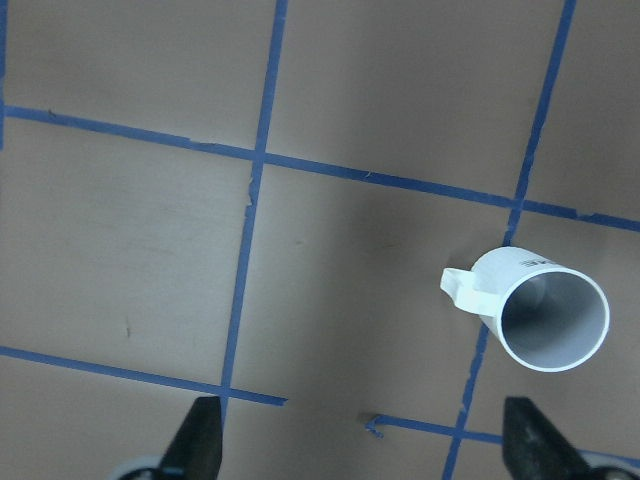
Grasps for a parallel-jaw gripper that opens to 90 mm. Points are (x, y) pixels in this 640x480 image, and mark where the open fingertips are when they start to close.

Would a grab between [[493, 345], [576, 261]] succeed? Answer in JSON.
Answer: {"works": true}

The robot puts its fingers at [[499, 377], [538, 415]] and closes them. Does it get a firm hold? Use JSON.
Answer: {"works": false, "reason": "misses"}

